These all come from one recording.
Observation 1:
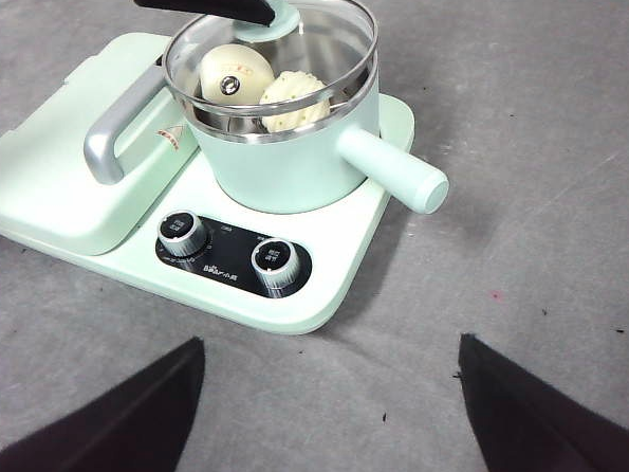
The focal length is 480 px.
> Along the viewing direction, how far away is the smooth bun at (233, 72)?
37.4 centimetres.
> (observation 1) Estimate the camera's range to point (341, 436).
33.5 centimetres.
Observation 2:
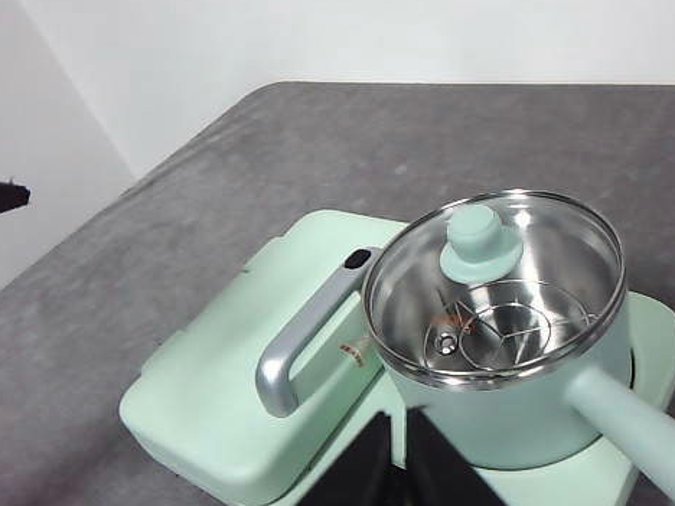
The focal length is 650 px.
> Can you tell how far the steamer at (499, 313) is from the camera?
38.0 centimetres.
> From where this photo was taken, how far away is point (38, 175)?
160.4 centimetres.
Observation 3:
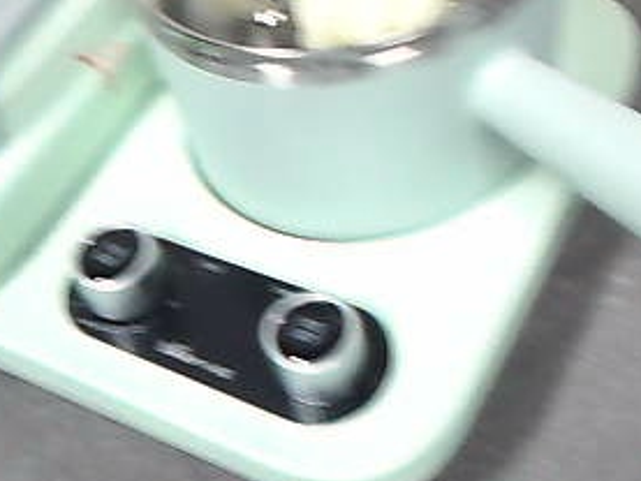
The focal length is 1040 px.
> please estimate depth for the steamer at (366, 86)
33.2 centimetres.
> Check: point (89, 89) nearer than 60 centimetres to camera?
Yes.
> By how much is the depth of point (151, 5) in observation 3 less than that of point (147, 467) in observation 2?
20.0 centimetres.
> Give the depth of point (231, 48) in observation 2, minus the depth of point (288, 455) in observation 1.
81.4 centimetres.
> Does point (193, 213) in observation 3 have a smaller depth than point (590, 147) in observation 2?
Yes.
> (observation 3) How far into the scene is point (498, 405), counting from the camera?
40.1 centimetres.
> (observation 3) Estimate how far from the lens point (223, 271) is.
38.7 centimetres.
